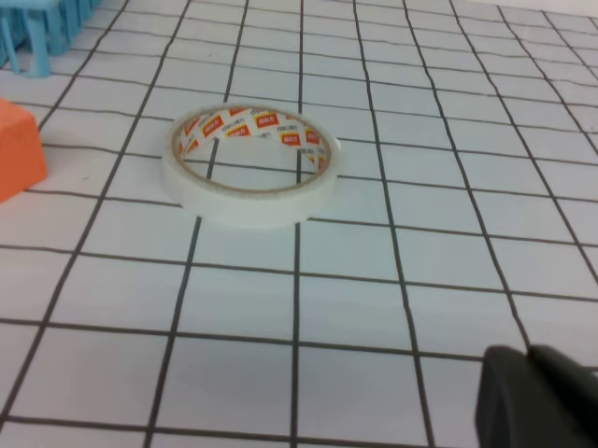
So how far away from us is the orange foam block @ column 16, row 149 in this picture? Give it in centimeters. 25.1
From this vantage point, how far off is the point at column 59, row 175? Give it in centimeters. 27.7
What distance separates the point at column 312, row 353 from the camera? Give it in centimeters. 21.5
Where along the depth axis is the point at column 454, row 217, counting from the camera? Give it in centimeters. 29.2
Between the point at column 412, row 132 and the point at column 448, row 259, which is nearer the lens? point at column 448, row 259
In this picture, how far from the camera is the point at column 584, row 129? Give it in centimeters. 38.8
